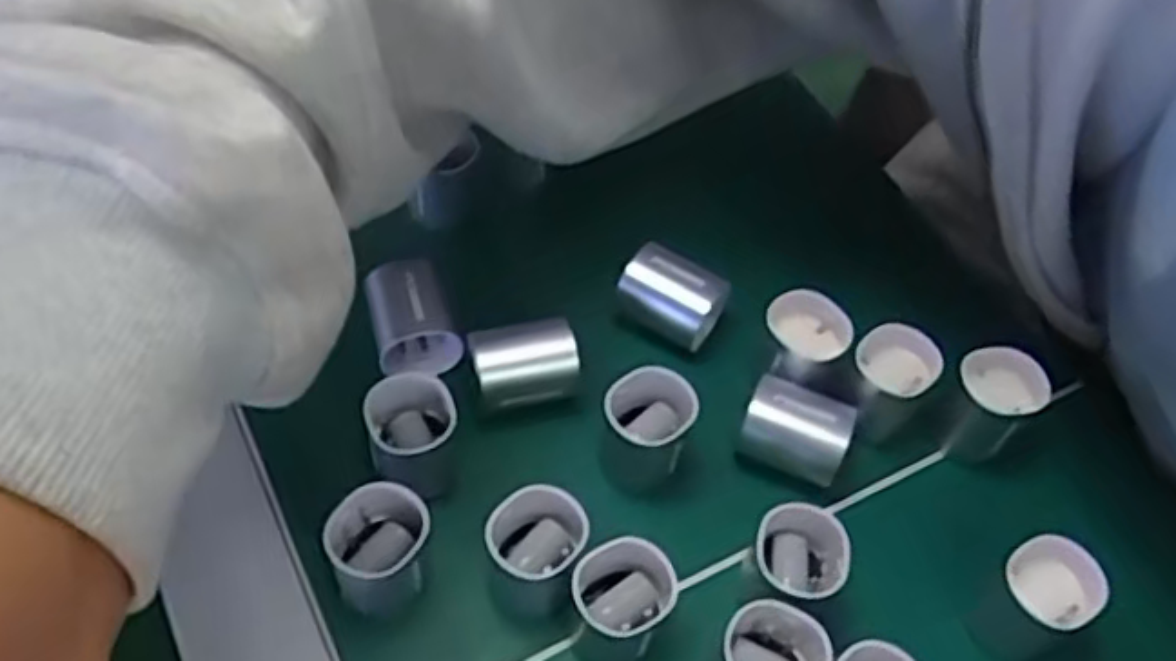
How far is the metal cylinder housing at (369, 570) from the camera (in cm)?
31.8
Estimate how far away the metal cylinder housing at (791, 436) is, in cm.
36.0
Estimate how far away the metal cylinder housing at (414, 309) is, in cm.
37.7
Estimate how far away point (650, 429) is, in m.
0.339
